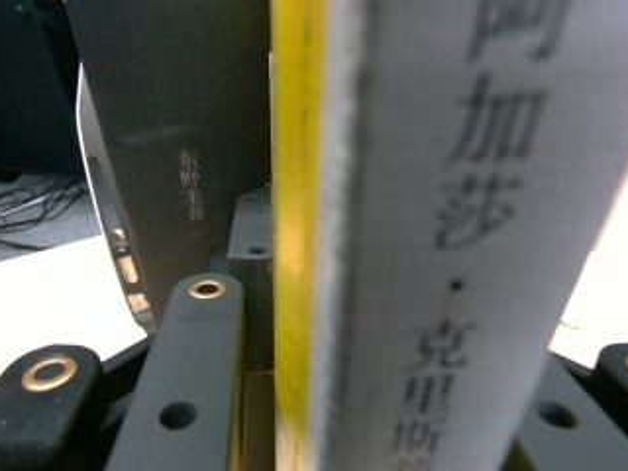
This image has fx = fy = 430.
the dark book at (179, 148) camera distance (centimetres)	9.7
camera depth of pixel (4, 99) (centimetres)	138.1
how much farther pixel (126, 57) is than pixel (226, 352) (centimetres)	2.2
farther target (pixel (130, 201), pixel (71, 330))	pixel (71, 330)
